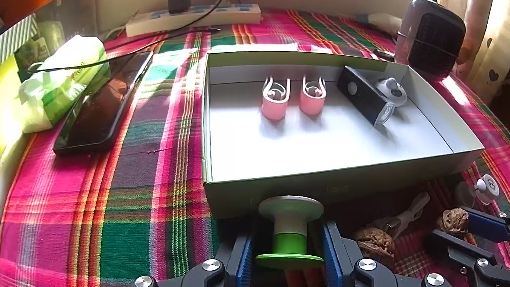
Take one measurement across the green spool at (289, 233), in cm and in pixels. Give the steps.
Physical span ≈ 3.5 cm
Opposite edges: (289, 195), (289, 269)
Apparent span = 269 − 195 = 74 px
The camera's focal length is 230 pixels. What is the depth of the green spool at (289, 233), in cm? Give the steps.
Depth = focal length × physical span / apparent span = 230 × 3.5 / 74 = 10.9 cm
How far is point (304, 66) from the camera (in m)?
0.220
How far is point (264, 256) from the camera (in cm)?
9.1
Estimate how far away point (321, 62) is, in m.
0.220
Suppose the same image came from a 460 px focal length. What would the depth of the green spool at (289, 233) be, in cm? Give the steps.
Depth = focal length × physical span / apparent span = 460 × 3.5 / 74 = 21.8 cm
